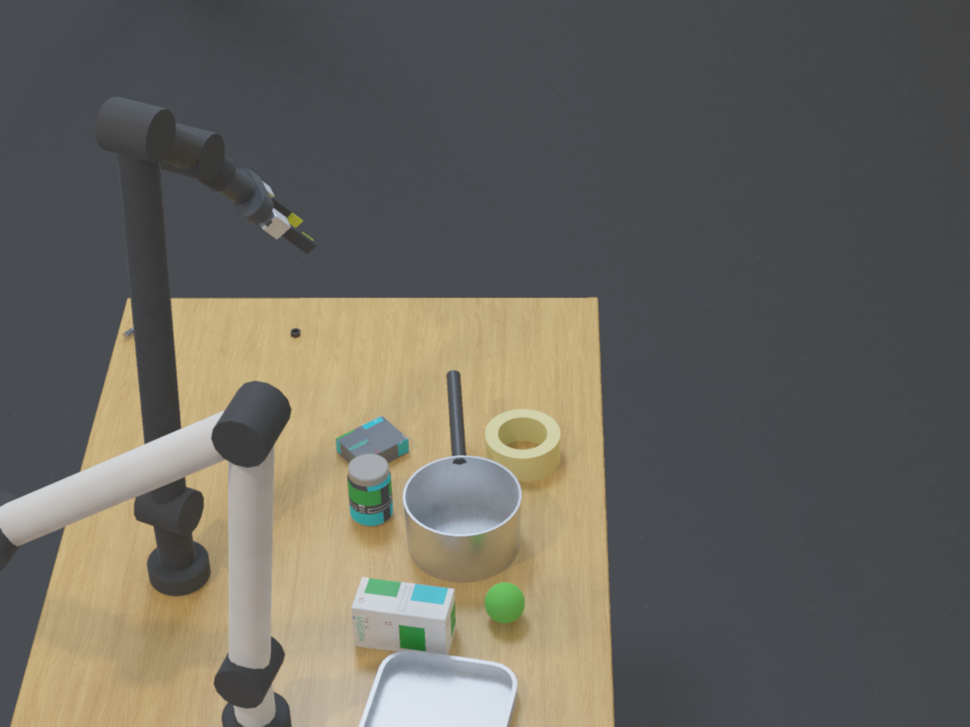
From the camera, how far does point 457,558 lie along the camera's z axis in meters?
2.766

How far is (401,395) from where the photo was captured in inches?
123.17

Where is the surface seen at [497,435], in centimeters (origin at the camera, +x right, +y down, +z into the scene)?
(1.9, 11.0, 297.4)

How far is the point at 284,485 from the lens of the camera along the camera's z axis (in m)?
2.965

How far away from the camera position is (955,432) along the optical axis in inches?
164.23

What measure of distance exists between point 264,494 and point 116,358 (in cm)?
100.8

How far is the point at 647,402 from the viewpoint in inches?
168.01

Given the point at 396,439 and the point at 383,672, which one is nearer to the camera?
the point at 383,672

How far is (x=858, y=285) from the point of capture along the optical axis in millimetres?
4587

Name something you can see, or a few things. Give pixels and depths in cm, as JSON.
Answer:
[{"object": "ball", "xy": [504, 603], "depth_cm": 269.7}]

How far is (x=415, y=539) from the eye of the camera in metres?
2.789

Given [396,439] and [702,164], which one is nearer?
[396,439]

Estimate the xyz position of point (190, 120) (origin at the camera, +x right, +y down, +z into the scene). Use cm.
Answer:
(-78.6, -64.8, 521.6)

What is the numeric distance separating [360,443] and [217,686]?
1.950ft

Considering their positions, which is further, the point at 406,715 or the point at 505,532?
the point at 505,532

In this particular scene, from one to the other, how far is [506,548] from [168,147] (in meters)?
0.775

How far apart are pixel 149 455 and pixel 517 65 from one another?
3.318m

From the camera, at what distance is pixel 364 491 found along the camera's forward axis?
284.2 centimetres
